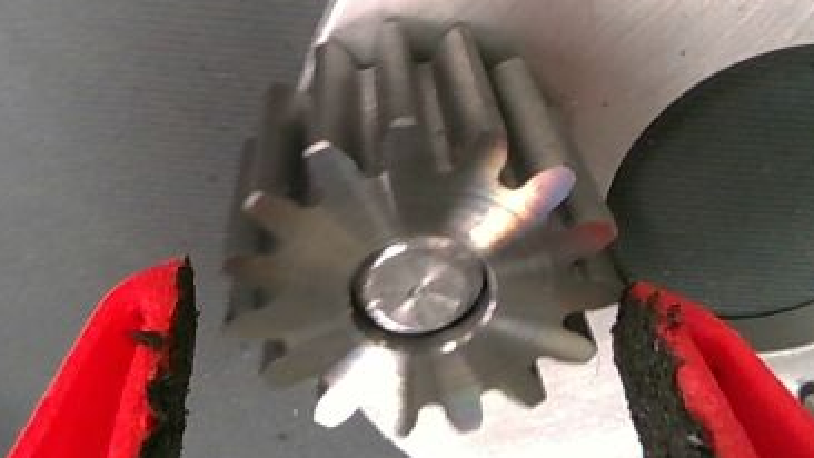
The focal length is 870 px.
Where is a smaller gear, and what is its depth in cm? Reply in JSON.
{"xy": [419, 223], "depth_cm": 8.7}
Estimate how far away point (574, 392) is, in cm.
13.7
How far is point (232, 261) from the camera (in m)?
0.089
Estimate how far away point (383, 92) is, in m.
0.093
